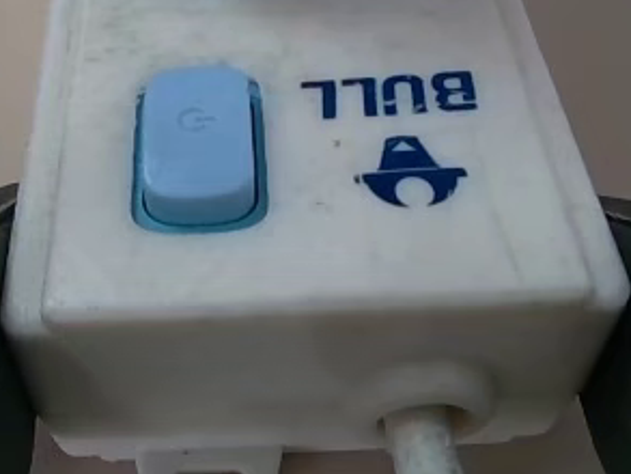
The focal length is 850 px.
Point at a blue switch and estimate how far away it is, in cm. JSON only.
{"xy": [199, 177], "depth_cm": 7.5}
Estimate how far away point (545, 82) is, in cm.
8.5
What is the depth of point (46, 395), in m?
0.078
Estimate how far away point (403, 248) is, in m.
0.073
